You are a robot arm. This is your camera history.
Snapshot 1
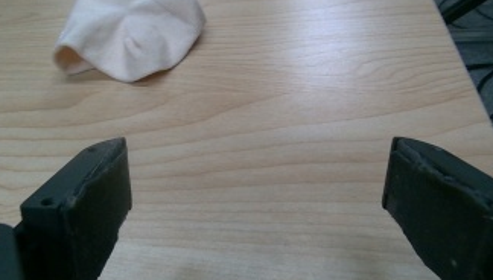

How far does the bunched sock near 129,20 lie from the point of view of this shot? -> 20.1cm
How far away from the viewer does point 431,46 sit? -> 18.5cm
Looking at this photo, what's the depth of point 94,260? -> 7.3cm
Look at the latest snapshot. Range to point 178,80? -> 18.7cm
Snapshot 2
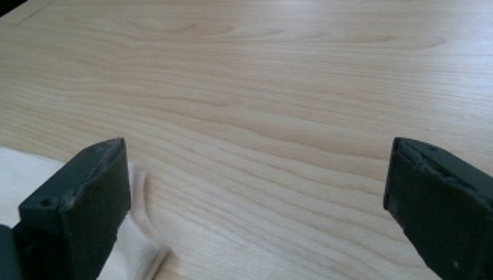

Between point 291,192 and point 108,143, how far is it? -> 10.3cm
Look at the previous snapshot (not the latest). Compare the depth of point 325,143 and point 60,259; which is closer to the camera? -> point 60,259
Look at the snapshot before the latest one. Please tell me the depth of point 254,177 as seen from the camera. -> 14.1cm
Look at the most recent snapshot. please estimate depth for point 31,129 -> 25.8cm
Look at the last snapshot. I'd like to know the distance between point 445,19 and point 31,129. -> 32.6cm
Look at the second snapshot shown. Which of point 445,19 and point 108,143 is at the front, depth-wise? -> point 108,143
